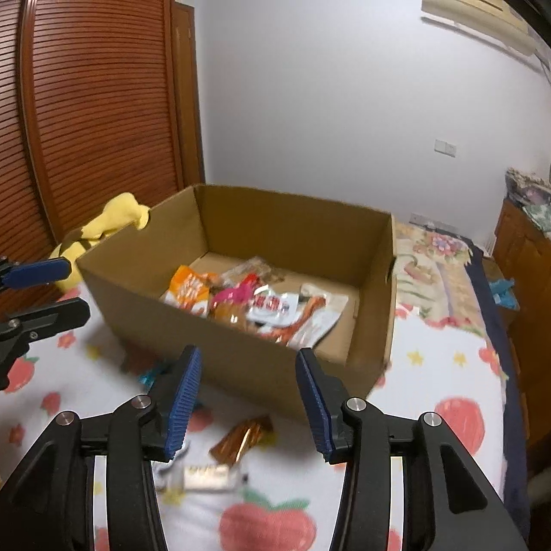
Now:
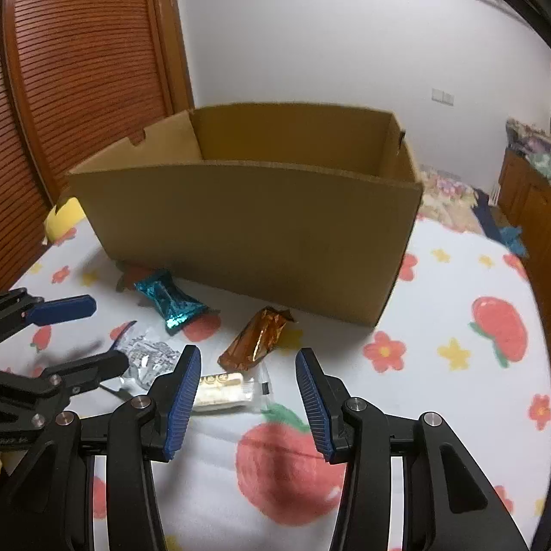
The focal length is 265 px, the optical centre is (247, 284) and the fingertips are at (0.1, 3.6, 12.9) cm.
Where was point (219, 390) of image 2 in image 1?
[208, 477]
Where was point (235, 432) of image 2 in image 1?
[219, 507]
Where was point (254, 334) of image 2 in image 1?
[239, 438]
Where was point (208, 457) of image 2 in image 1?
[196, 522]
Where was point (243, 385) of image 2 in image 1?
[228, 475]
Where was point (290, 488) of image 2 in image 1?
[260, 549]
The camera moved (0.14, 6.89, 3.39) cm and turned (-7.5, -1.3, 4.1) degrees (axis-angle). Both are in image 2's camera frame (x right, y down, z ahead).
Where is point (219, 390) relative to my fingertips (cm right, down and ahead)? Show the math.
In image 1: (208, 477)
Lens distortion: too large to triangulate
Estimated depth: about 15.8 cm
Right of the camera: about -1.8 cm
Down from the camera: about 6.8 cm
Offset = (right, down, depth) - fingertips = (-1.8, 6.8, 15.8) - (0.1, 3.6, 12.9) = (-1.9, 3.2, 2.9) cm
Between the fingers? no
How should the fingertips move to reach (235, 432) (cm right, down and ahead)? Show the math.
In image 1: (219, 507)
Lens distortion: too large to triangulate
Estimated depth: about 14.9 cm
Right of the camera: about -0.7 cm
Down from the camera: about 9.4 cm
Offset = (right, down, depth) - fingertips = (-0.7, 9.4, 14.9) - (0.1, 3.6, 12.9) = (-0.8, 5.8, 2.0) cm
Between the fingers? no
